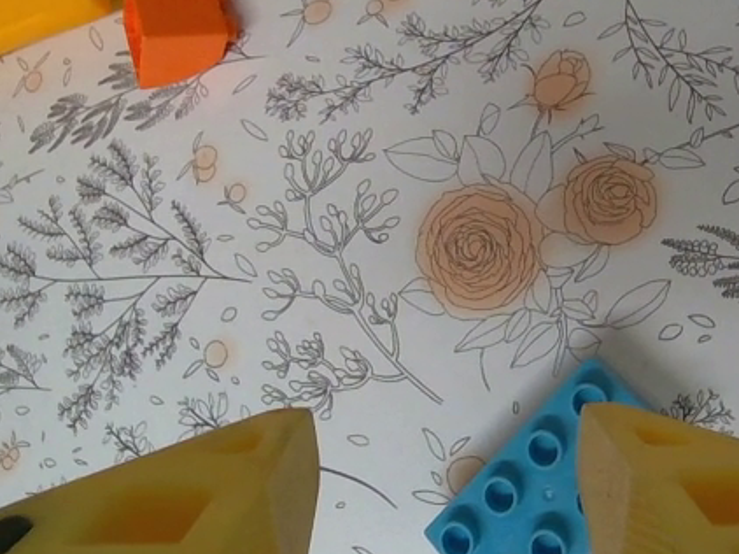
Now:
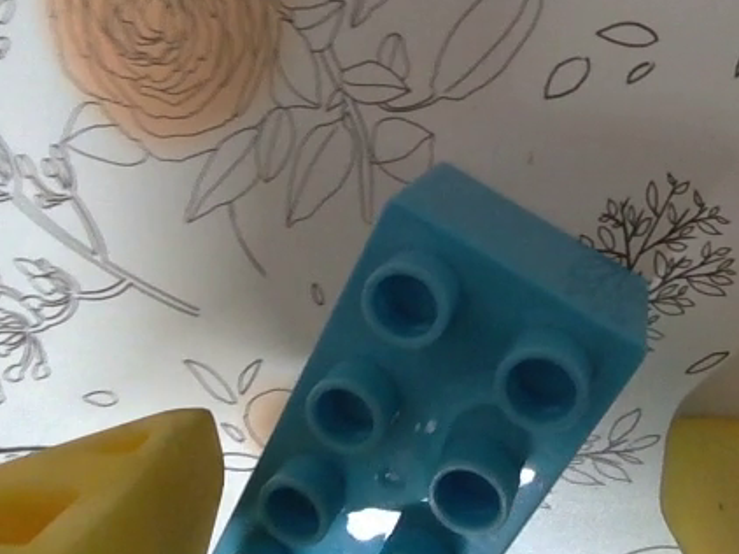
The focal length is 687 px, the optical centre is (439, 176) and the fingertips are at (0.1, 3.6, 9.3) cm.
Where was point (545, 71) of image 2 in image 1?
[661, 326]
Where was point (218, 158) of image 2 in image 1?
[483, 324]
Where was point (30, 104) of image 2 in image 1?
[387, 269]
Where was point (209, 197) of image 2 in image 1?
[472, 342]
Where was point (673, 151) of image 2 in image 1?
[713, 379]
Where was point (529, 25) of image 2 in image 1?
[658, 304]
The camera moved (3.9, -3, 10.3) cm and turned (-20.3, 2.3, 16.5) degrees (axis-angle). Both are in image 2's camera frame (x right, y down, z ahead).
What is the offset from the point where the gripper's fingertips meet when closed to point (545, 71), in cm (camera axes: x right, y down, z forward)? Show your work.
Same point in image 1: (661, 326)
Lens distortion: small
Corrected for the turn = (661, 326) rotated by (20.3, -2.3, -16.5) degrees = (630, 18)
Parallax in x = 630 − 545 = 85 px
Pixels from centre = 630 − 439 = 191 px
Depth = (focal length × move right − pixels from centre × move ahead) / parallax = (687 × 3.9 − 191 × 10.3) / 85 = (2679.3 − 1967.3) / 85 = 712 / 85 = 8.4 cm
Right of the camera = (x − centre x) × depth / focal length = (545 − 439) × 8.4 / 687 = 1.3 cm
Down from the camera = (y − centre y) × depth / focal length = (71 − 176) × 8.4 / 687 = -1.3 cm
From the fingertips = (right, down, depth) − fingertips = (1.3, -1.3, 8.4) − (0.1, 3.6, 9.3) = (1.2, -4.9, -0.9) cm
Between the fingers? no
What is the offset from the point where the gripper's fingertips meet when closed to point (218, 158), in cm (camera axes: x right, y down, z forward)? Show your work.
Same point in image 1: (483, 324)
Lens distortion: small
Corrected for the turn = (483, 324) rotated by (20.3, -2.3, -16.5) degrees = (460, 67)
Parallax in x = 460 − 218 = 242 px
Pixels from centre = 460 − 439 = 21 px
Depth = (focal length × move right − pixels from centre × move ahead) / parallax = (687 × 3.9 − 21 × 10.3) / 242 = (2679.3 − 216.3) / 242 = 2463 / 242 = 10.2 cm
Right of the camera = (x − centre x) × depth / focal length = (218 − 439) × 10.2 / 687 = -3.3 cm
Down from the camera = (y − centre y) × depth / focal length = (158 − 176) × 10.2 / 687 = -0.3 cm
From the fingertips = (right, down, depth) − fingertips = (-3.3, -0.3, 10.2) − (0.1, 3.6, 9.3) = (-3.4, -3.9, 0.9) cm
Between the fingers? no
